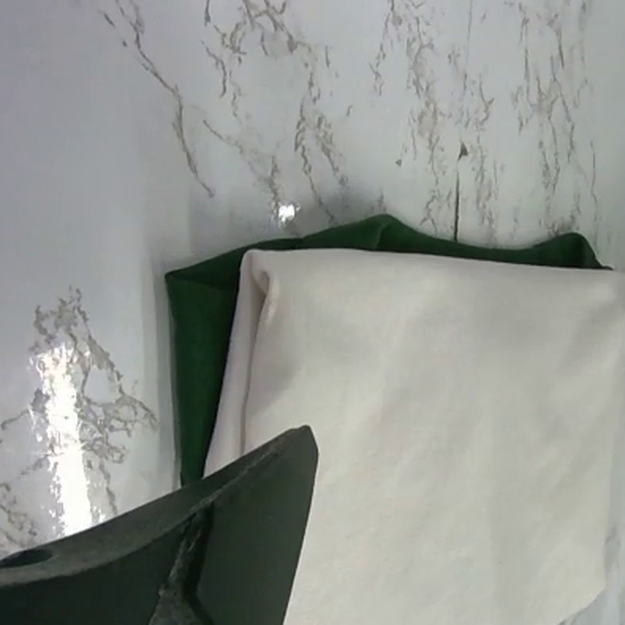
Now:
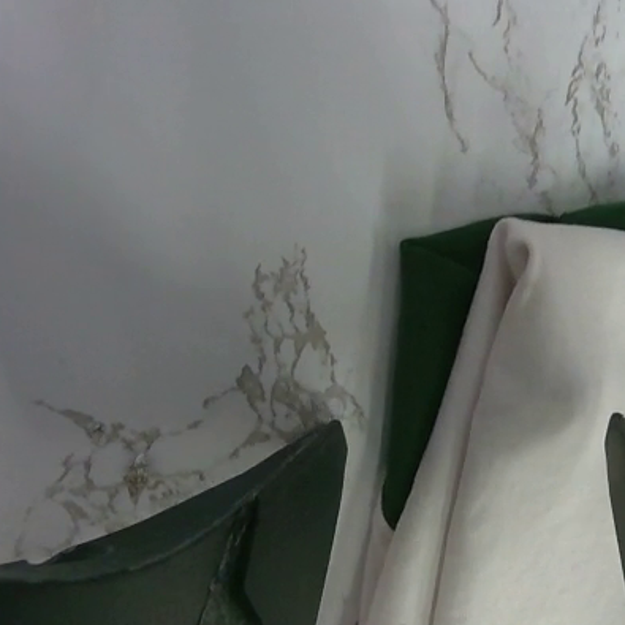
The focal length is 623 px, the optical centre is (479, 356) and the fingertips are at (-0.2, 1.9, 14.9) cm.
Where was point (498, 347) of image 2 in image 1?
[257, 353]
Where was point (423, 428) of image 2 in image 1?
[206, 423]
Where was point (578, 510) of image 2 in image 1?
[350, 469]
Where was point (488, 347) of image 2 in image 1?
[250, 353]
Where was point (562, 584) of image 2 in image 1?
[348, 530]
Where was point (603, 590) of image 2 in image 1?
[385, 530]
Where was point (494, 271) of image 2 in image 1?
[248, 292]
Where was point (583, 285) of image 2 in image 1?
[322, 294]
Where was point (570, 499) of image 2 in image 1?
[341, 460]
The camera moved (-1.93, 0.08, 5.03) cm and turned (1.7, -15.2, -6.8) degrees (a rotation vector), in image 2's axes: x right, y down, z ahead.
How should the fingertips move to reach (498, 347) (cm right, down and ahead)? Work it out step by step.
Match in image 1: (257, 353)
Lens distortion: small
With the camera's turn undone = (257, 353) rotated by (-1.7, 15.2, 6.8) degrees = (431, 356)
Shift in x = 431 - 498 = -67 px
Pixels from centre = 431 - 479 = -48 px
Depth = (focal length × move right - pixels from centre × move ahead) / shift = (623 × (-1.93) - (-48) × 5.03) / (-67) = (-1202.39 - (-241.44)) / (-67) = -960.95 / (-67) = 14.3 cm
Right of the camera = (x - centre x) × depth / focal length = (498 - 479) × 14.3 / 623 = 0.4 cm
Down from the camera = (y - centre y) × depth / focal length = (347 - 356) × 14.3 / 623 = -0.2 cm
Offset = (right, down, depth) - fingertips = (0.4, -0.2, 14.3) - (-0.2, 1.9, 14.9) = (0.6, -2.1, -0.6) cm
Would closing now pinch that exact spot? maybe
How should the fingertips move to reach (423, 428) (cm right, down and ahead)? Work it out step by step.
Match in image 1: (206, 423)
Lens distortion: small
With the camera's turn undone = (206, 423) rotated by (-1.7, 15.2, 6.8) degrees = (379, 415)
Shift in x = 379 - 423 = -44 px
Pixels from centre = 379 - 479 = -100 px
Depth = (focal length × move right - pixels from centre × move ahead) / shift = (623 × (-1.93) - (-100) × 5.03) / (-44) = (-1202.39 - (-503)) / (-44) = -699.39 / (-44) = 15.9 cm
Right of the camera = (x - centre x) × depth / focal length = (423 - 479) × 15.9 / 623 = -1.4 cm
Down from the camera = (y - centre y) × depth / focal length = (428 - 356) × 15.9 / 623 = 1.8 cm
Offset = (right, down, depth) - fingertips = (-1.4, 1.8, 15.9) - (-0.2, 1.9, 14.9) = (-1.2, -0.1, 1.0) cm
Would closing now pinch that exact spot? maybe
